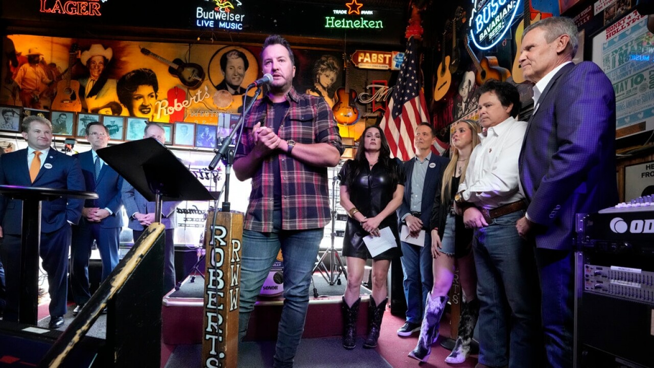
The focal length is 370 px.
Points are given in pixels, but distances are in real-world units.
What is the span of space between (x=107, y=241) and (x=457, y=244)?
11.3 ft

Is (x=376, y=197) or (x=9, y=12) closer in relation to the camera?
(x=376, y=197)

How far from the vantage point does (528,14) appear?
3385mm

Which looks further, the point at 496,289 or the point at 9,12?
the point at 9,12

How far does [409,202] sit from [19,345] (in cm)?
302

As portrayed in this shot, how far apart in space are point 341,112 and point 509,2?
3.85m

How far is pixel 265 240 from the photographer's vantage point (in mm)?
1947

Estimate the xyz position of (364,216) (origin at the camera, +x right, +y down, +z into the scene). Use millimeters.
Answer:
(304, 267, 3016)

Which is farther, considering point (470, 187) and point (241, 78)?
point (241, 78)

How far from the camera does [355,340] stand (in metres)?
3.05

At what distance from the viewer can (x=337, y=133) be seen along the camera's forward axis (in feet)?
6.83

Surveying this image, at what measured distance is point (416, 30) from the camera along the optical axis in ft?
20.3

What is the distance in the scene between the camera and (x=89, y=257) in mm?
4012

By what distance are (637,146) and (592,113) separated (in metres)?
1.02

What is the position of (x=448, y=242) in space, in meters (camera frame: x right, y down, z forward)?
(0.89, 0.43, 2.73)

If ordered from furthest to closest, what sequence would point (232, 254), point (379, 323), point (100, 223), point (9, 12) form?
point (9, 12) → point (100, 223) → point (379, 323) → point (232, 254)

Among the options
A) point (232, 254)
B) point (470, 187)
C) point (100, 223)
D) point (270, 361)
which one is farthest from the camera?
point (100, 223)

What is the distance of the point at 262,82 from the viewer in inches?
71.0

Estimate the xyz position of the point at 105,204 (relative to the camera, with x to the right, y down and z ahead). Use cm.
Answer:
(-238, 22, 400)

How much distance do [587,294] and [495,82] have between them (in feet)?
4.42

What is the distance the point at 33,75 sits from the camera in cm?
687

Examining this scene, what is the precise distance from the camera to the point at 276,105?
2.09 m

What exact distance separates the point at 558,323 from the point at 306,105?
159 centimetres
